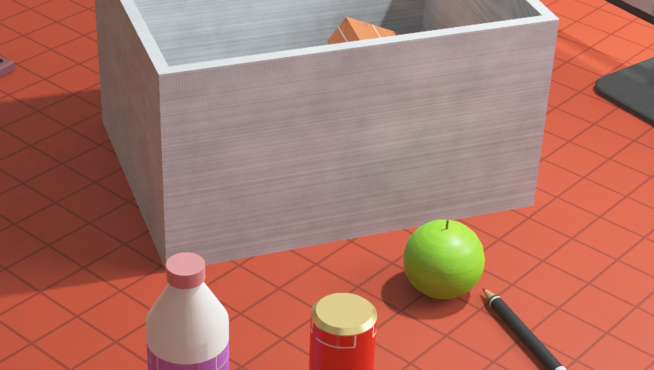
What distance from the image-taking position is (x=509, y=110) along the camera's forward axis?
4.567 ft

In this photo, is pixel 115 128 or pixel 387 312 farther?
pixel 115 128

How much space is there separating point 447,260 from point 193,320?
31.0cm

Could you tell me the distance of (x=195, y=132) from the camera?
50.36 inches

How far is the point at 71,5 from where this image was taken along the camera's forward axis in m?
1.834

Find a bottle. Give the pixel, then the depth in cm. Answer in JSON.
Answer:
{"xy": [187, 321], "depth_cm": 106.6}

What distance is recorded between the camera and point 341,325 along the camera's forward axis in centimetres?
108.2

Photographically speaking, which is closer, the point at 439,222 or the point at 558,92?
the point at 439,222

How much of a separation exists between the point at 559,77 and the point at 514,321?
510 millimetres

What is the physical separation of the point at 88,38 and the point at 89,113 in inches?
7.48

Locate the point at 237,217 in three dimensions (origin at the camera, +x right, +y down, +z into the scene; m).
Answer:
(-0.087, 0.032, 1.348)

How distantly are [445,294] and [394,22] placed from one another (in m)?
0.446

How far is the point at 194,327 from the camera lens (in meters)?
1.068

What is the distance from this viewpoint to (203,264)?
41.94 inches

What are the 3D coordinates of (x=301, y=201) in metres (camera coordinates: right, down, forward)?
(-0.025, 0.016, 1.364)

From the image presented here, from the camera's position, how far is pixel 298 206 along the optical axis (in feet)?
4.482

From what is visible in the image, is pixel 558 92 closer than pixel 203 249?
No

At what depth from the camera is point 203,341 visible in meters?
1.071
